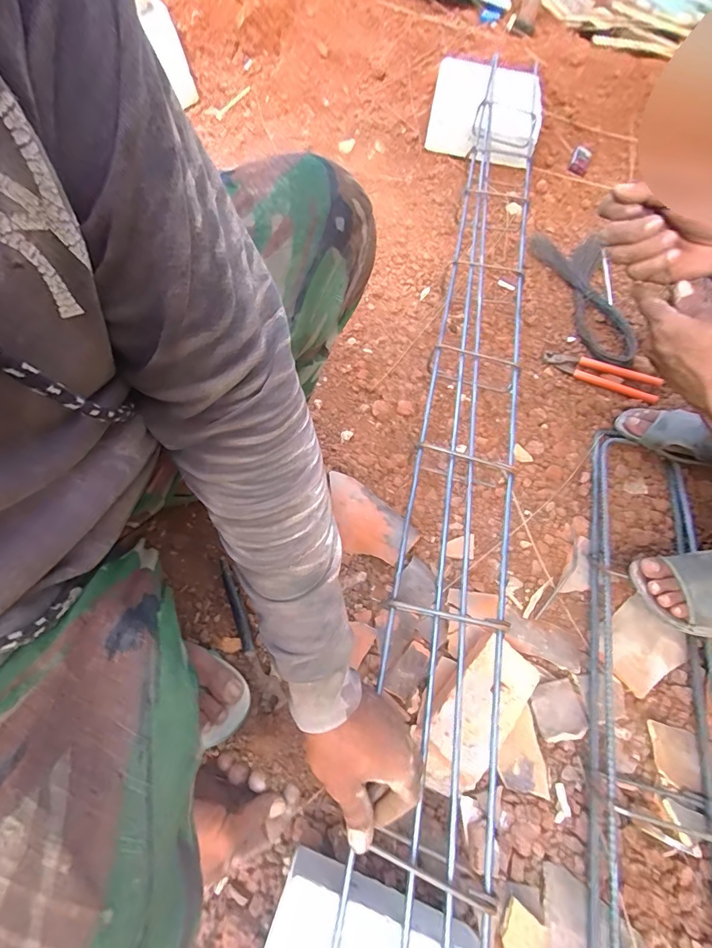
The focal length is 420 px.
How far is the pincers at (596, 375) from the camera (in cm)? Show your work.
Edge pixels: (543, 360), (658, 392)
Actual size ≈ 24.0 cm
Apparent size = √((658 - 543)² + (392 - 360)²) = 119 px
Depth = focal length × actual size / apparent size = 420 × 24.0 / 119 = 84.7 cm
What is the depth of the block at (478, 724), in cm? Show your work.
Edge pixels: (517, 652), (432, 790)
Actual size ≈ 20.4 cm
Apparent size = √((517 - 432)² + (790 - 652)²) = 162 px
Depth = focal length × actual size / apparent size = 420 × 20.4 / 162 = 52.9 cm
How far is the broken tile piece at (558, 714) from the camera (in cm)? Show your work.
Edge pixels: (553, 680), (565, 741)
Actual size ≈ 8.2 cm
Apparent size = √((565 - 553)² + (741 - 680)²) = 62 px
Depth = focal length × actual size / apparent size = 420 × 8.2 / 62 = 55.5 cm
